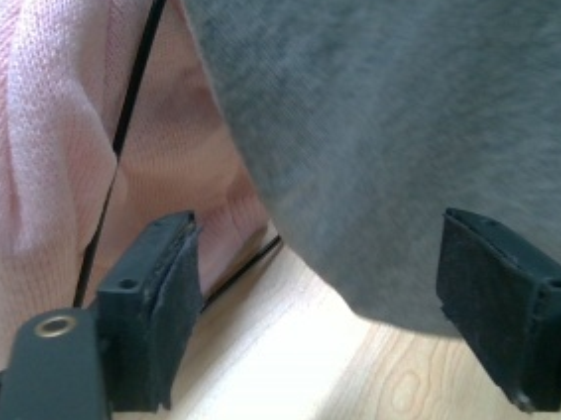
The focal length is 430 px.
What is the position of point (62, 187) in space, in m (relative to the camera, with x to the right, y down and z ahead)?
(-0.051, -0.005, 0.100)

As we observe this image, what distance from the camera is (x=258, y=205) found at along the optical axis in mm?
267

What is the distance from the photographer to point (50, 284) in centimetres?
11.6

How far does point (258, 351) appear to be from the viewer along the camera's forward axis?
23.4 cm

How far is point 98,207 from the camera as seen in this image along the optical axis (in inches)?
4.59

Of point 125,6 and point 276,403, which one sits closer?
point 125,6

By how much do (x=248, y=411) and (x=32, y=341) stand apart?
0.559ft

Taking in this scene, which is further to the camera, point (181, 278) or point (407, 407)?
point (407, 407)

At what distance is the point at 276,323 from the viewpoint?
0.25 metres

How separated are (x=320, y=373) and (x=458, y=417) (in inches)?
2.92

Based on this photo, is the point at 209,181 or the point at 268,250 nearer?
the point at 209,181

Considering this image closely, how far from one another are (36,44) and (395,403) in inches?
8.65

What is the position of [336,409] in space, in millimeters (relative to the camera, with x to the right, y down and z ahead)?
(28, 101, 217)

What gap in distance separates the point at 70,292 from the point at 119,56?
0.224 feet

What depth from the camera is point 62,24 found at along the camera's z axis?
0.09 meters

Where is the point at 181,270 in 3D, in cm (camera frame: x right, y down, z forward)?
(-2.1, 1.3, 8.9)

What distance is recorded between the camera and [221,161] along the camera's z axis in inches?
7.59

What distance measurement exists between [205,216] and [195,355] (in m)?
0.07

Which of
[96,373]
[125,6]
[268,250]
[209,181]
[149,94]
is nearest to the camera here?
[96,373]

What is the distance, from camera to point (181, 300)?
0.09 metres

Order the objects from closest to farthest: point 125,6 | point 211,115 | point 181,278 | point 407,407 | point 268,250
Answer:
point 181,278 < point 125,6 < point 211,115 < point 407,407 < point 268,250

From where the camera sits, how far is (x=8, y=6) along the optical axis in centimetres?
9.1

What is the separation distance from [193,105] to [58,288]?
81mm
